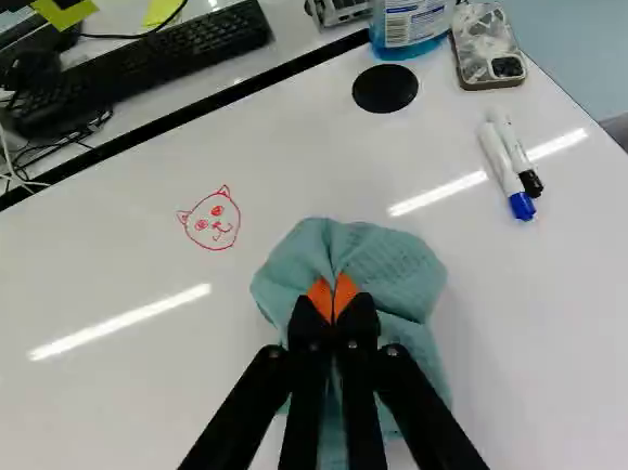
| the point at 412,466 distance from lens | 20.8 centimeters |
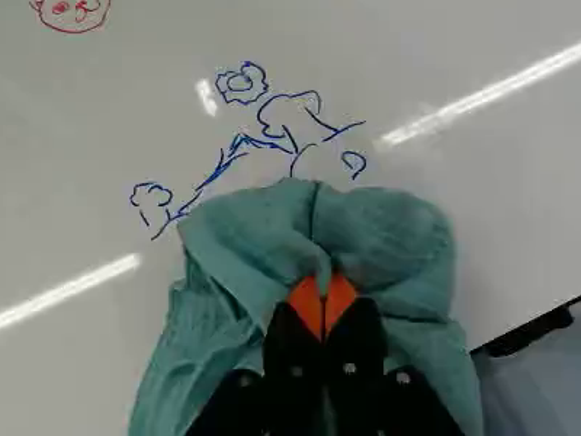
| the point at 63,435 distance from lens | 22.3 centimeters |
